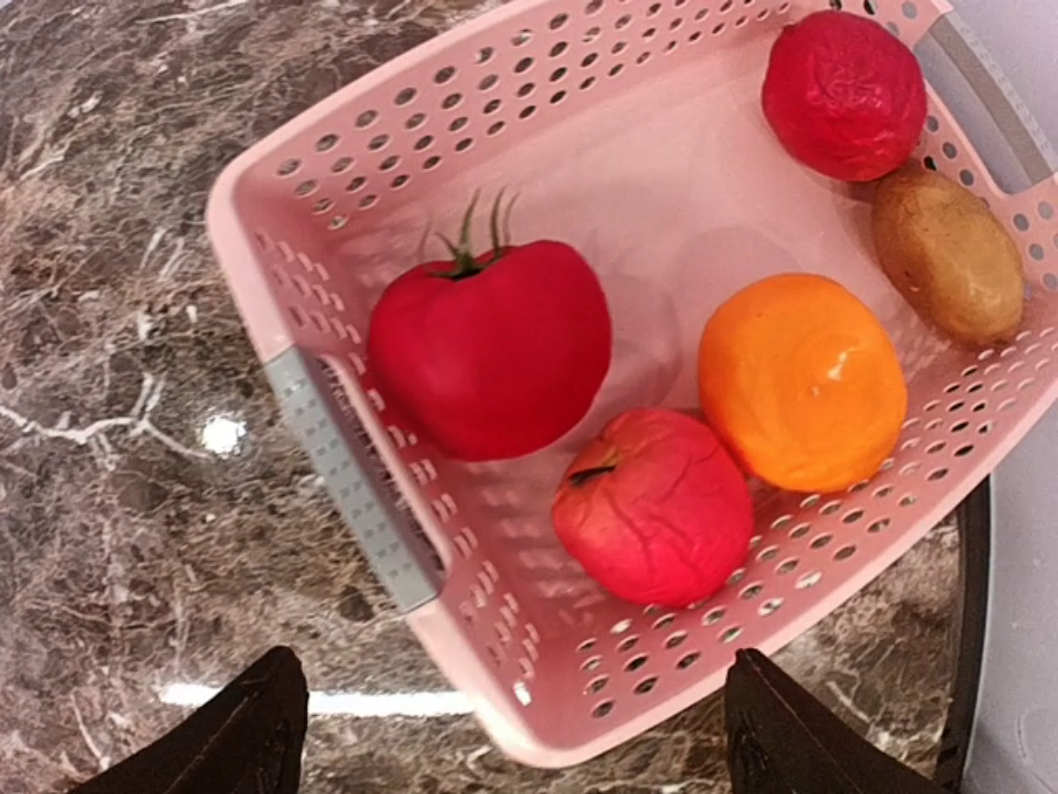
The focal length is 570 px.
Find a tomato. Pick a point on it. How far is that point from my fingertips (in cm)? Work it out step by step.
Where the fingertips would meet: pixel (516, 686), depth ≈ 9.4 cm
Tomato: pixel (490, 346), depth ≈ 16.0 cm
Ahead = object depth - fingertip depth = 16.0 - 9.4 = 6.6 cm
Right of the fingertips ≈ -0.7 cm
Down from the fingertips ≈ -6.7 cm
Distance = √(ahead² + right² + down²) = √(6.6² + (-0.7)² + (-6.7)²) = 9.4 cm
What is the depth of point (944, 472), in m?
0.15
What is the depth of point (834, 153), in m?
0.19
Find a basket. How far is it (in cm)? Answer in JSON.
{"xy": [607, 108], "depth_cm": 22.5}
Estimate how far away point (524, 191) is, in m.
0.23
